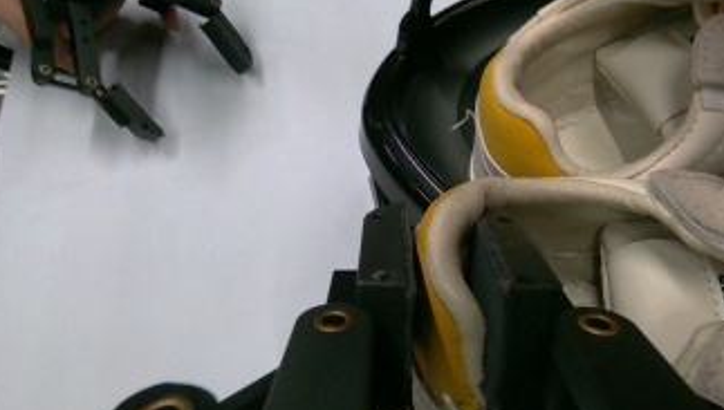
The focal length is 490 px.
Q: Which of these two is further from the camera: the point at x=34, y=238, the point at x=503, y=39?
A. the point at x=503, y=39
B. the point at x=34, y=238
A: B. the point at x=34, y=238
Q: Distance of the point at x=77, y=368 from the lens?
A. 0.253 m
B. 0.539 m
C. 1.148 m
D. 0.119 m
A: A. 0.253 m
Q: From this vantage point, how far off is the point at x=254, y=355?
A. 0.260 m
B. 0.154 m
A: A. 0.260 m
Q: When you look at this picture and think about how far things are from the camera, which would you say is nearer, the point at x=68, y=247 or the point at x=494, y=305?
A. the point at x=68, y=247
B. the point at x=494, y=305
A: B. the point at x=494, y=305
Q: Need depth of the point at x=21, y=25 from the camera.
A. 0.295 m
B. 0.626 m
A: A. 0.295 m
